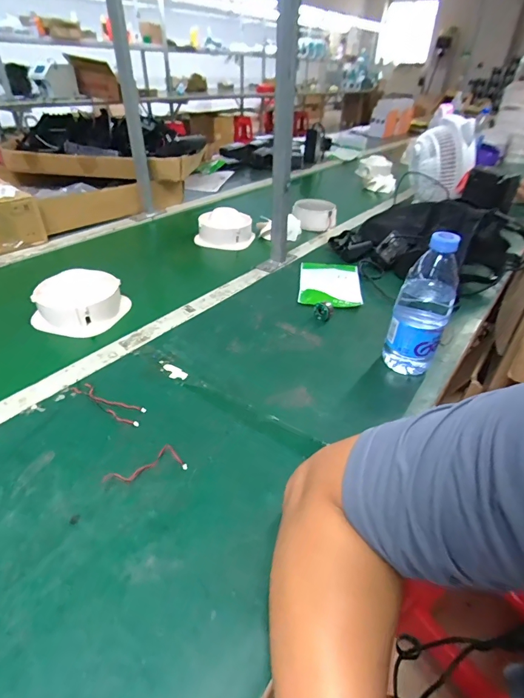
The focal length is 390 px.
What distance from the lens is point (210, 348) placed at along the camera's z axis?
588 millimetres

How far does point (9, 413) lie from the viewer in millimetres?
474

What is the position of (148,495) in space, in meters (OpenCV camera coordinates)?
(-0.112, 0.144, 0.383)

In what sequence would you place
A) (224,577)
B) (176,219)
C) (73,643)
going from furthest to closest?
(176,219) → (224,577) → (73,643)

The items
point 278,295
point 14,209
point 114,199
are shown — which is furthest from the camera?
point 114,199

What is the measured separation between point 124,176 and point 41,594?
3.316 ft

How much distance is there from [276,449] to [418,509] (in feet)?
0.72

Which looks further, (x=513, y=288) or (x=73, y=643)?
(x=513, y=288)

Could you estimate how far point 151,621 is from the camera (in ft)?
0.98

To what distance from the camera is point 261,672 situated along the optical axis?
0.932 ft

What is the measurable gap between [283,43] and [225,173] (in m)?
0.92

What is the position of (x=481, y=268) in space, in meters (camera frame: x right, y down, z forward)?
(0.504, -0.184, 0.891)

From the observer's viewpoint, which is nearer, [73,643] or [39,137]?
[73,643]

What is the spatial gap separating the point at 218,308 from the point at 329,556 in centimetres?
48.3

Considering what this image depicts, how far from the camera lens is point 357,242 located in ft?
2.90

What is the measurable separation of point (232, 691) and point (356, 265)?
0.74 metres

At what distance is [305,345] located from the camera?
61.2 centimetres

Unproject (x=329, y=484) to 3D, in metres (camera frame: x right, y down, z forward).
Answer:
(0.053, 0.106, 0.305)

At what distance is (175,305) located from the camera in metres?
1.02

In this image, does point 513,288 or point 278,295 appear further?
point 513,288

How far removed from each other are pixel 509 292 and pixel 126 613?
3.019 ft

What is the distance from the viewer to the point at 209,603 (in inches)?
12.39

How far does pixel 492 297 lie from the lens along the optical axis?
0.79 metres
